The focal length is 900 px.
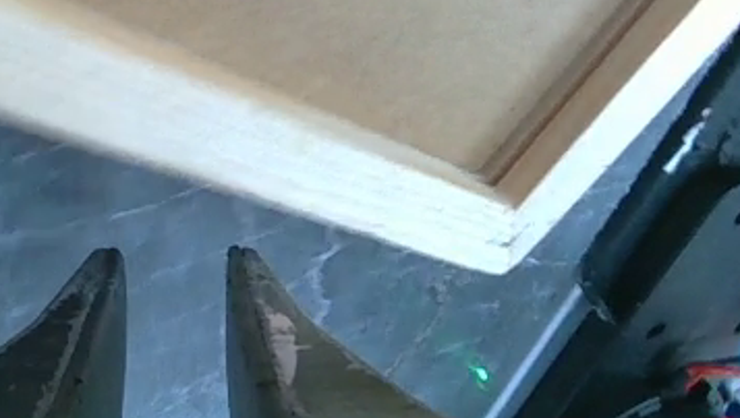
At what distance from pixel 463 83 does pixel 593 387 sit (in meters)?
0.137

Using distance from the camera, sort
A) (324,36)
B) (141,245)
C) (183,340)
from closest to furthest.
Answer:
(324,36) < (141,245) < (183,340)

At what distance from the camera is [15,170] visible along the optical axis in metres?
0.137

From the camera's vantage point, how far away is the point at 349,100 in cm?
15.1

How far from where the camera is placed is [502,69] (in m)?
0.165

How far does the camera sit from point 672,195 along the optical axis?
24.2 centimetres

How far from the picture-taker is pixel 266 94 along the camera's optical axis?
0.451ft

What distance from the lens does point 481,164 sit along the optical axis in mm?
175

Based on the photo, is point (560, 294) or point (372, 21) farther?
point (560, 294)

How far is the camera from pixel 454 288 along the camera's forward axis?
223mm

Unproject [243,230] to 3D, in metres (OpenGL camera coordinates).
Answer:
(-0.025, -0.004, -0.173)

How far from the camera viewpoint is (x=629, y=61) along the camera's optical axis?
0.171 metres

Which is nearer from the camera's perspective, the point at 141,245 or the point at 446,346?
the point at 141,245

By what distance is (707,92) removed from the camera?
22.0 cm

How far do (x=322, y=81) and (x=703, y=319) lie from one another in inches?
7.07

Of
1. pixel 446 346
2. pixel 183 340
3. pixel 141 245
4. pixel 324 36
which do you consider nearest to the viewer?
pixel 324 36

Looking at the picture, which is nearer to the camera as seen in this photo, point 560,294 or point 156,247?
point 156,247

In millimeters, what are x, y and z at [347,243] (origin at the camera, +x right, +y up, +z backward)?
(-5, -7, -192)

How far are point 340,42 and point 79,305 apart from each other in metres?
0.059

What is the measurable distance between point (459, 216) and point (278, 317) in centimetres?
6.7

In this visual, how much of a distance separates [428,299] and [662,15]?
85 millimetres

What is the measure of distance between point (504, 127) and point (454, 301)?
64 mm

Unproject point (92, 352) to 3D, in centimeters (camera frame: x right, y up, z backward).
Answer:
(-3.4, -1.8, -10.8)
